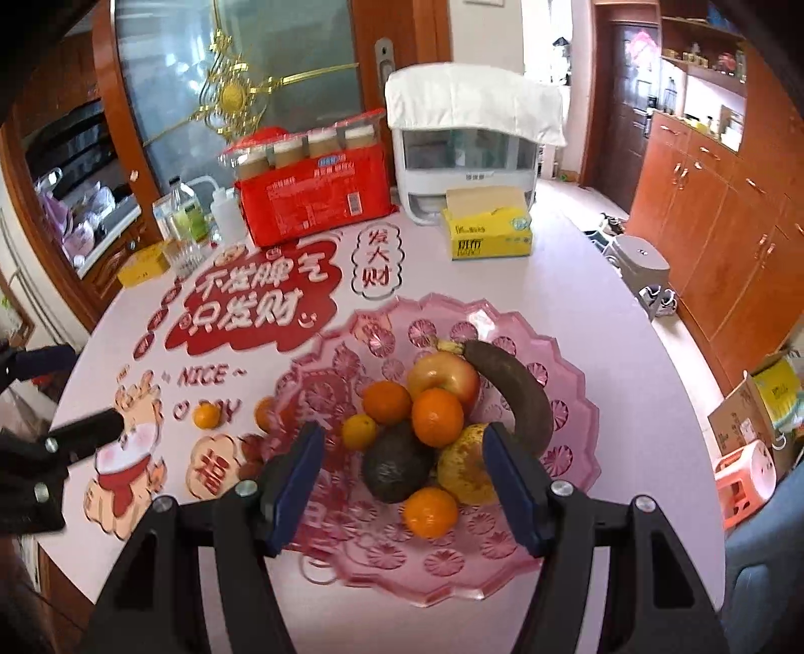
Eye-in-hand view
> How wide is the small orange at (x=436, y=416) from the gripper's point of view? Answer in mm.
39
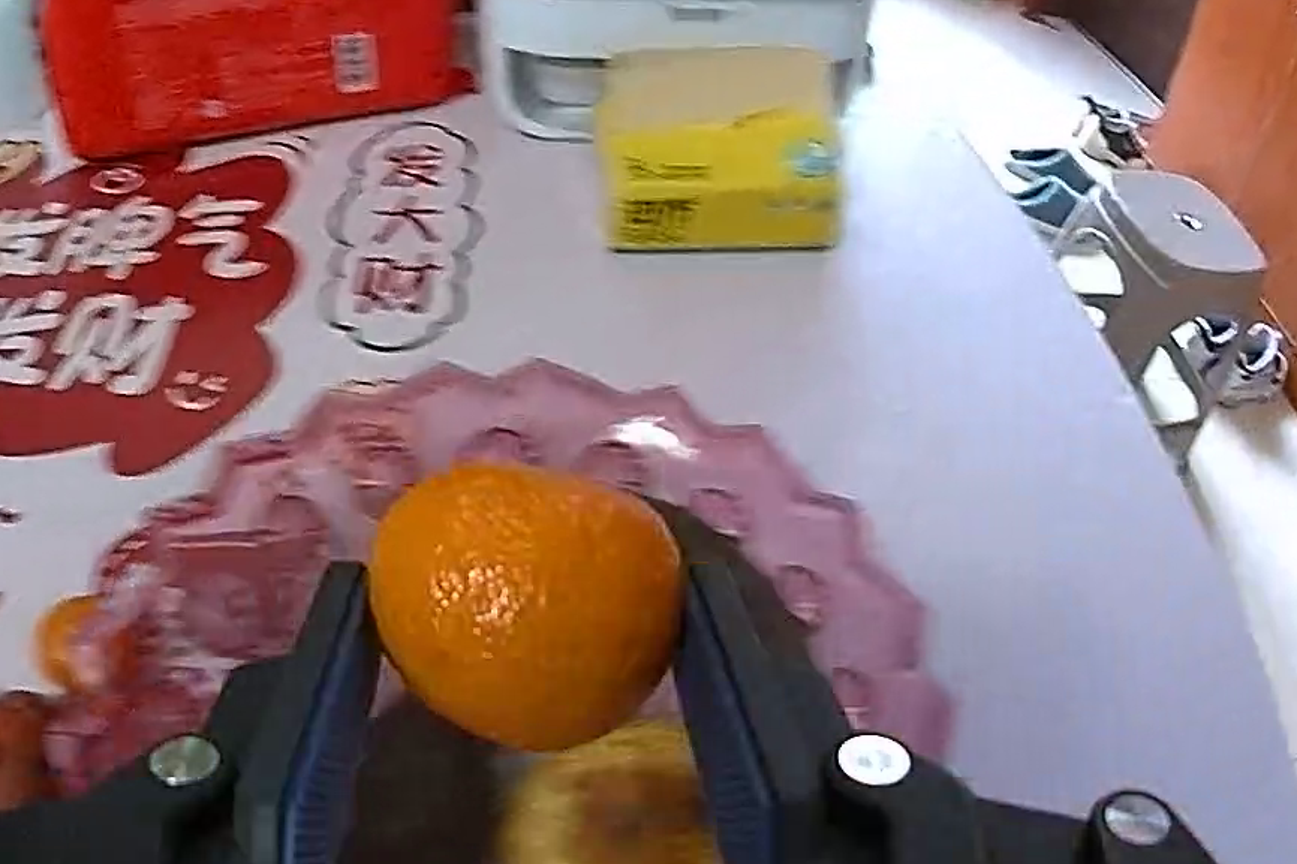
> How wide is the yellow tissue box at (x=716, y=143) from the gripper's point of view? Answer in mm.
134
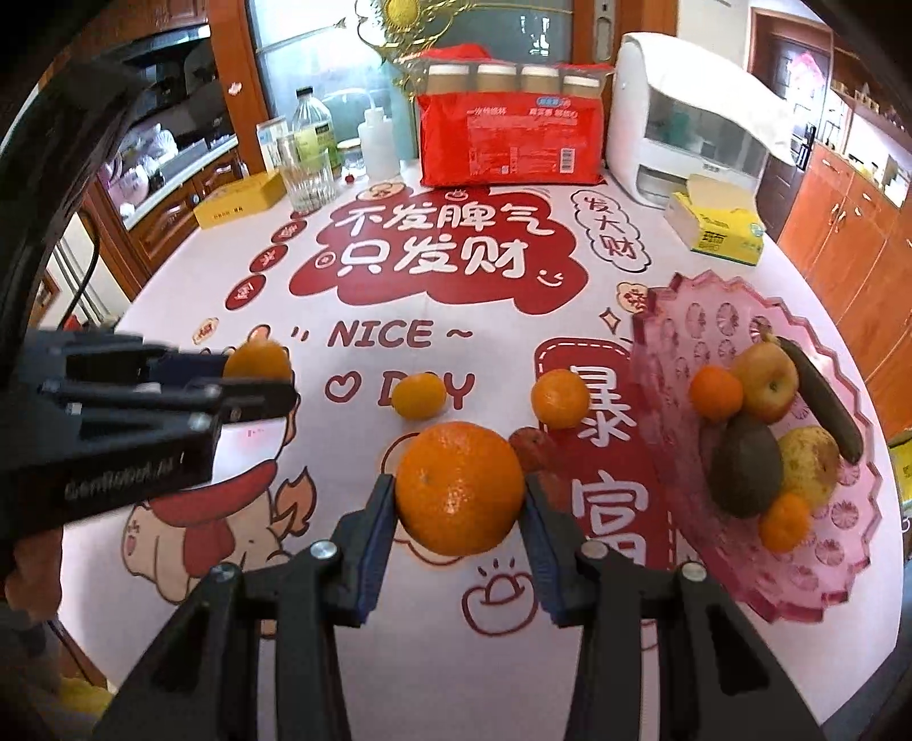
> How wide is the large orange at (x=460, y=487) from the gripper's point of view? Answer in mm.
40
